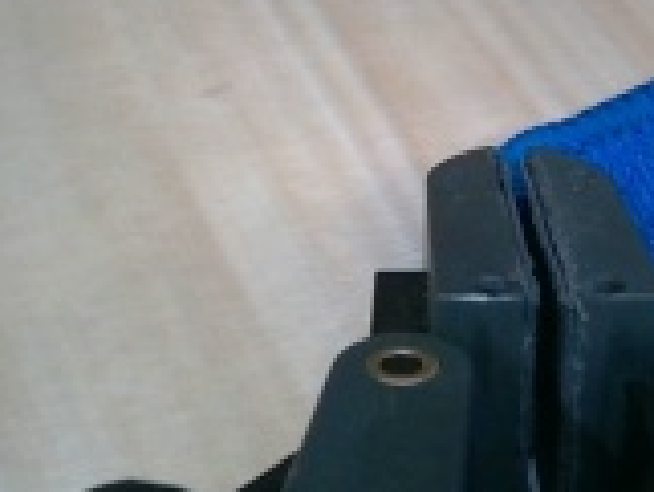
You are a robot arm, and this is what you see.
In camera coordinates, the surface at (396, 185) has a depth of 12.2 centimetres.
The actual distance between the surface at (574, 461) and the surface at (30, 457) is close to 7.0 centimetres.
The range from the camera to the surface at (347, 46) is 13.2 centimetres.
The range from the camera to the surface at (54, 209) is 12.8 centimetres.
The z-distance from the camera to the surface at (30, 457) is 11.6 centimetres.
